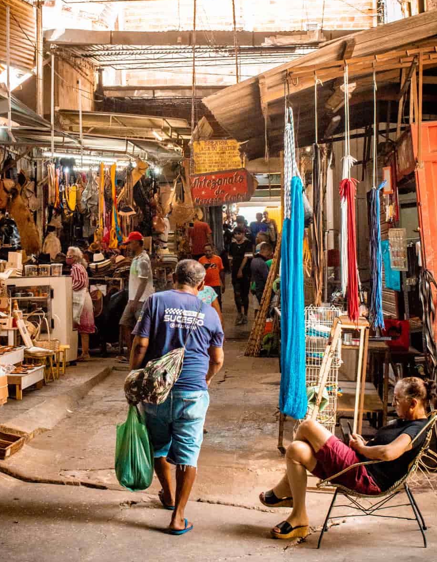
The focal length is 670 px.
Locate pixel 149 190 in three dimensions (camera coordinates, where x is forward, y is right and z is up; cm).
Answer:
(1503, -157, 205)

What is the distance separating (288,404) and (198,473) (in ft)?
4.58

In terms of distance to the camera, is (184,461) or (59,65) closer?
(184,461)

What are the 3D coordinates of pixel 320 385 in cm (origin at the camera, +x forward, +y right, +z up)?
(594, 91, -93)

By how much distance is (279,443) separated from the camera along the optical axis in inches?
273

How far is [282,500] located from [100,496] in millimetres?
1695

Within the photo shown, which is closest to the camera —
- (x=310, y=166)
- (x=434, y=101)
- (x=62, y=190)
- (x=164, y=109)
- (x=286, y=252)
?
(x=286, y=252)

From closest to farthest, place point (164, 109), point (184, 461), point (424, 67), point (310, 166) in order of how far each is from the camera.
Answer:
point (184, 461)
point (424, 67)
point (310, 166)
point (164, 109)

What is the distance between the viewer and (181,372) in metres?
4.87

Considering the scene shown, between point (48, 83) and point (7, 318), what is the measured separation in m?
8.36

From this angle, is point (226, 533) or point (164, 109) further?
point (164, 109)

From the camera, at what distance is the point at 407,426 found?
4.68m

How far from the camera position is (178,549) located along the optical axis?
15.0ft

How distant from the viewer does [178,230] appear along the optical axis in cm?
1638

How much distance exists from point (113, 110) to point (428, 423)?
16045 mm

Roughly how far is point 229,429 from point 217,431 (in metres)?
0.17

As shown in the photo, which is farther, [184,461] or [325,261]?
[325,261]

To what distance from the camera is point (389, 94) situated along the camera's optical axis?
26.9ft

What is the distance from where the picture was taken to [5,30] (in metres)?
13.0

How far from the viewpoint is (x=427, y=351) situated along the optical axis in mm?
6208

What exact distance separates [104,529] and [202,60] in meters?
13.8

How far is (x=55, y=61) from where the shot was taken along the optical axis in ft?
51.0

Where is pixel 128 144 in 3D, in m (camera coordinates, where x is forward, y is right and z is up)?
(15.60, -2.13, 3.22)
